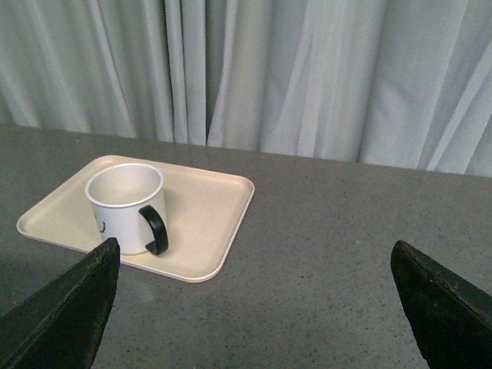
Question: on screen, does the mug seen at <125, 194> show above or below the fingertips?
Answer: Above

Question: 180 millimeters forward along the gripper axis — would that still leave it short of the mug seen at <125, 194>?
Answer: Yes

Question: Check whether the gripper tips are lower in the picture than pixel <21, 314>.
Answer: No

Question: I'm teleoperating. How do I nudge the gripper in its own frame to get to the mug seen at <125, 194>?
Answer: 6.1 inches left, 7.2 inches down and 12.1 inches forward

